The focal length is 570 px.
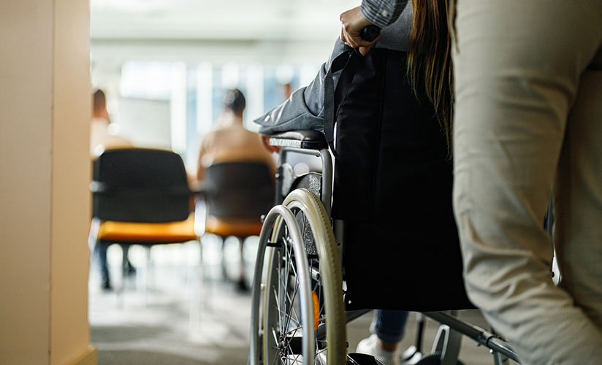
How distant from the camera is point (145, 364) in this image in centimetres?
208

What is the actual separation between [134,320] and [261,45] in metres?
6.23

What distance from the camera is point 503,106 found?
28.7 inches

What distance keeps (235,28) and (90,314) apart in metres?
5.94

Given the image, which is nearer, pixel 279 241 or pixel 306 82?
pixel 279 241

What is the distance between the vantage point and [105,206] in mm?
2824

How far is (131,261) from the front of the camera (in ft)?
14.8

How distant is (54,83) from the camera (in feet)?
4.95

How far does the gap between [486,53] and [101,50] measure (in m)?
8.28

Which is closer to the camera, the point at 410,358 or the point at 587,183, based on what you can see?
the point at 587,183

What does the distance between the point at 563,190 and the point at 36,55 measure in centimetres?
130

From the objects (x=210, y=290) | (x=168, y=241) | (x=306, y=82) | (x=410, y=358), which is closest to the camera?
(x=410, y=358)

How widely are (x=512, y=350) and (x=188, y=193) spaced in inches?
79.6

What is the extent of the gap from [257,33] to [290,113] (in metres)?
7.19

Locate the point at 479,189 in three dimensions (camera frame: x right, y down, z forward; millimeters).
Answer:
(235, 9, 743)

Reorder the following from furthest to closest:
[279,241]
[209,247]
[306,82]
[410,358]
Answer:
[306,82] > [209,247] > [410,358] > [279,241]

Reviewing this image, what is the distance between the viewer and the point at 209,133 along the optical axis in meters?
3.88

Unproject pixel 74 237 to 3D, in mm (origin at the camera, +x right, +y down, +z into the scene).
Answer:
(-666, 162, 1660)

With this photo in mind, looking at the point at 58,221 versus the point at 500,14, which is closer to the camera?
the point at 500,14

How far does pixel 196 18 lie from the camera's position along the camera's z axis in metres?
7.61

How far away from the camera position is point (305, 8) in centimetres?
704

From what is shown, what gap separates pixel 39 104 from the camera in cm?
149

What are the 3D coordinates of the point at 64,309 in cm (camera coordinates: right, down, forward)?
(-68, 36, 162)
